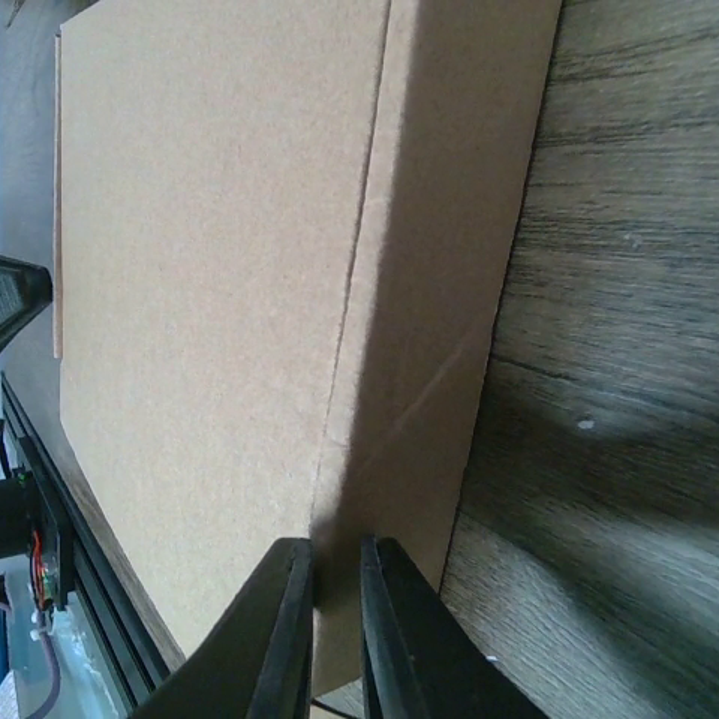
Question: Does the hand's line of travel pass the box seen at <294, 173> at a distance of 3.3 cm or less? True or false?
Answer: false

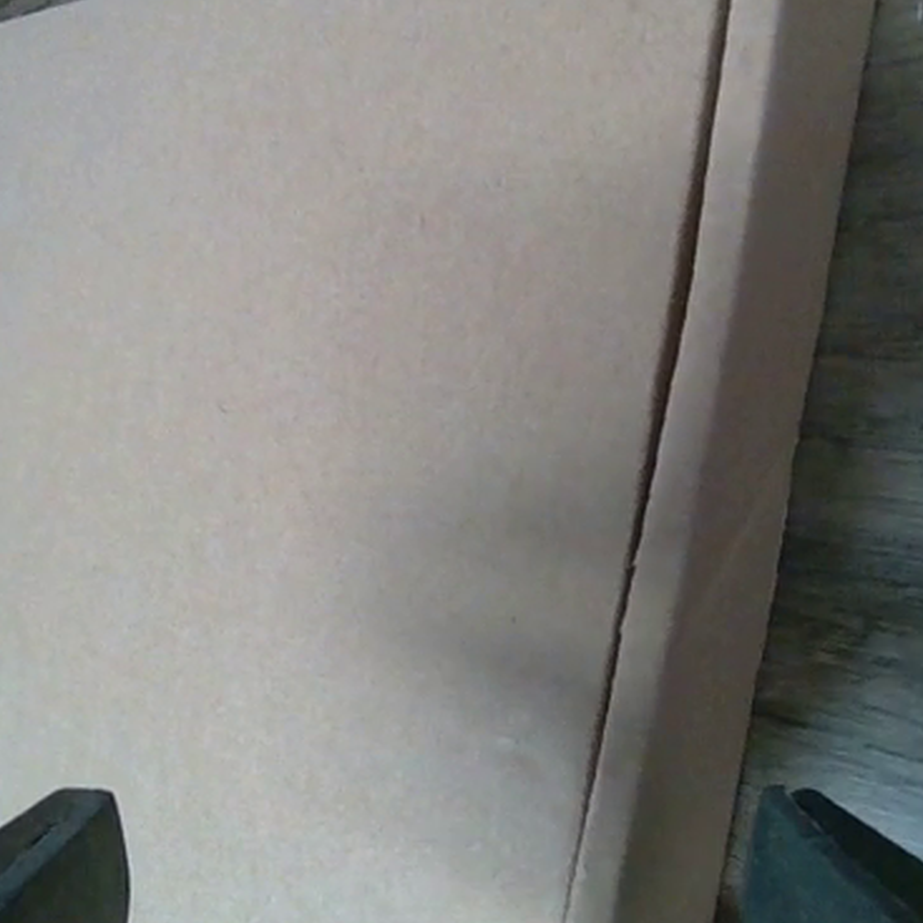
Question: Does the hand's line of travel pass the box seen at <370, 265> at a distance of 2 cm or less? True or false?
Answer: false

